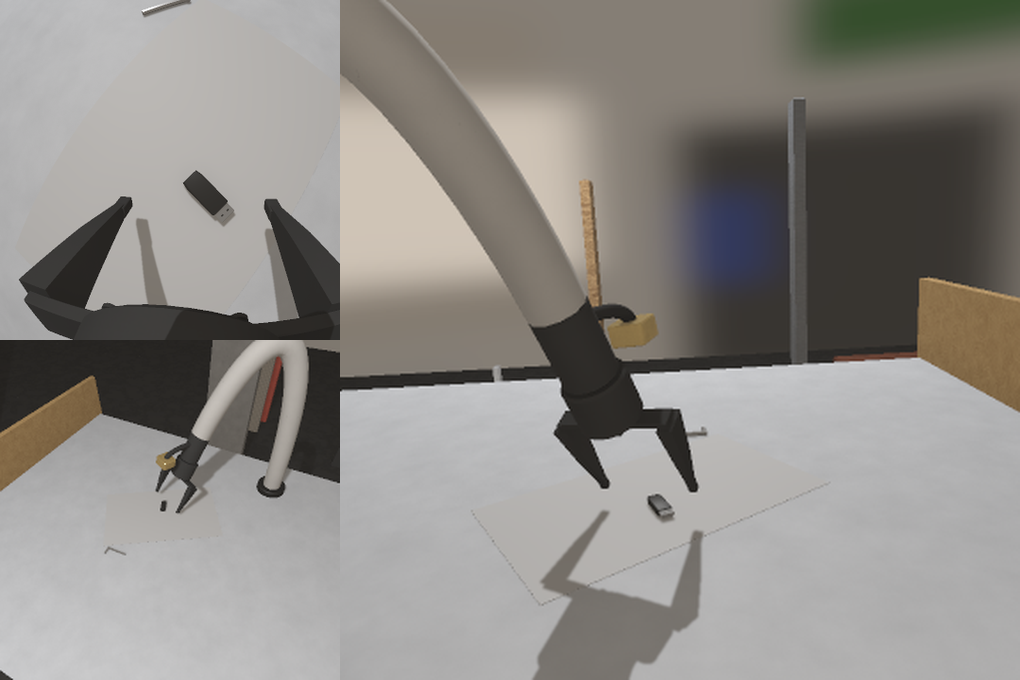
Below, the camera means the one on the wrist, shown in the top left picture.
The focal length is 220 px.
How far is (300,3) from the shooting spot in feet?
0.64

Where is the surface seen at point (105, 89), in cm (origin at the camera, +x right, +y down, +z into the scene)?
(-6.4, -7.5, 19.6)

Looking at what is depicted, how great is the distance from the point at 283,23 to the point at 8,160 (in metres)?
0.35

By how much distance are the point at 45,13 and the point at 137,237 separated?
0.31 m

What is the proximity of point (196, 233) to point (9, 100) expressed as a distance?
0.26m

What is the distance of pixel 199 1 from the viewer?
0.20 meters

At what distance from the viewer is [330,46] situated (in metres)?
0.18

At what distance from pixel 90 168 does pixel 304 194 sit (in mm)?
193

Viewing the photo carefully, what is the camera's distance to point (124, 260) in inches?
6.96

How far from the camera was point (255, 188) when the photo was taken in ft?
0.57

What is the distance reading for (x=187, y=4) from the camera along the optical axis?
20.3cm

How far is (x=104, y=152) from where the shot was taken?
0.618 feet

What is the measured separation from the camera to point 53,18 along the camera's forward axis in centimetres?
21.8

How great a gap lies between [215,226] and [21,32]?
353 mm

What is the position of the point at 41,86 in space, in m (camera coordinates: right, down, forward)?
(-0.146, -0.089, 0.204)

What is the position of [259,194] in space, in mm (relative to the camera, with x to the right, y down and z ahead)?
(76, 22, 173)

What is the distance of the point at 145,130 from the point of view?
18.7 cm

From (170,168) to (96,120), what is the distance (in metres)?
0.08
